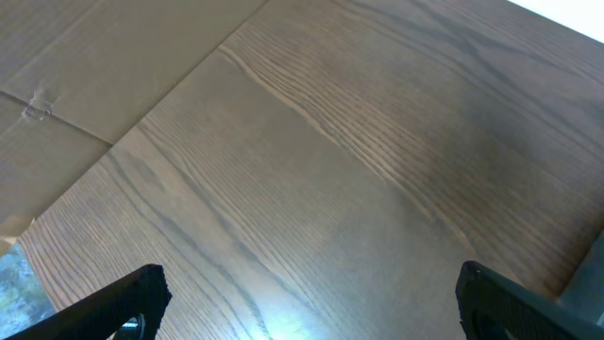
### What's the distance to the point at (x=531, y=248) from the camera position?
Its depth is about 0.358 metres.

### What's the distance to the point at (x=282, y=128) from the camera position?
Its depth is about 0.468 metres.

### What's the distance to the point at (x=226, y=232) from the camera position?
Its depth is about 0.430 metres.

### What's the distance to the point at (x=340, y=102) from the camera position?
Its depth is about 0.465 metres.

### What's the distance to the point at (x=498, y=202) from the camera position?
Its depth is about 0.381 metres.

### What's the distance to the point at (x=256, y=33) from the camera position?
Its depth is about 0.538 metres.

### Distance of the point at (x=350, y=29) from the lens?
The depth is 0.506 metres.

